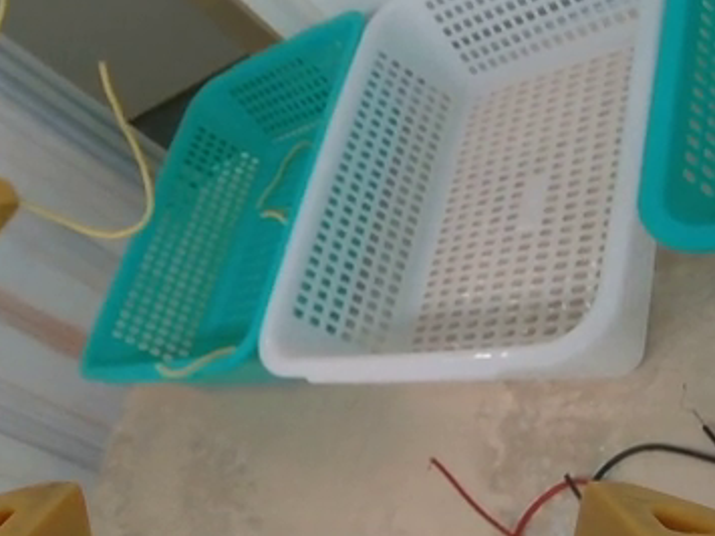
For the surface at (550,446) versus the surface at (61,313), the deeper object is the surface at (61,313).
The camera's distance to the surface at (349,317) comes out to 587 millimeters.
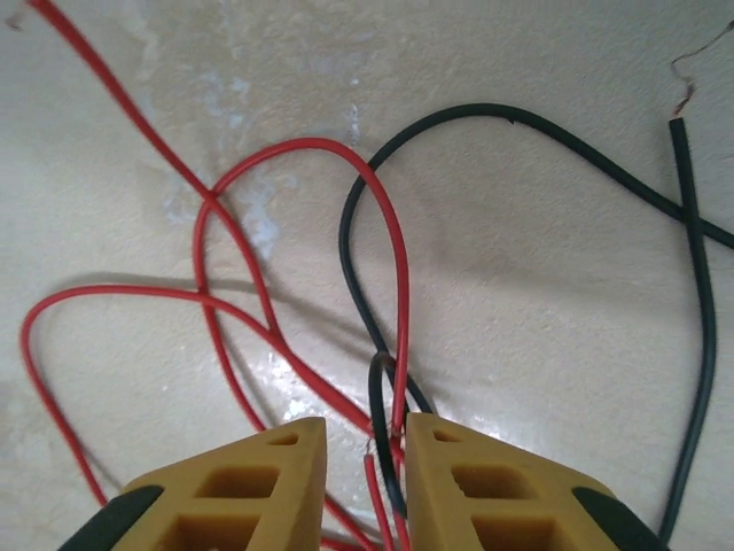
For the surface at (685,168) versus the surface at (34,115), the deeper object is the surface at (34,115).
The camera's distance to the surface at (312,224) comes out to 140 millimeters.
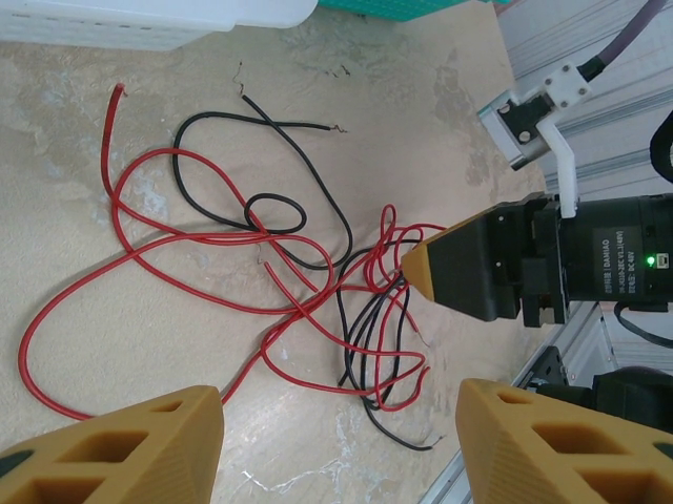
For the surface at (320,419) versus the surface at (471,281), the deeper object is the surface at (320,419).
The camera's distance to the surface at (429,144) comes out to 437 millimeters.
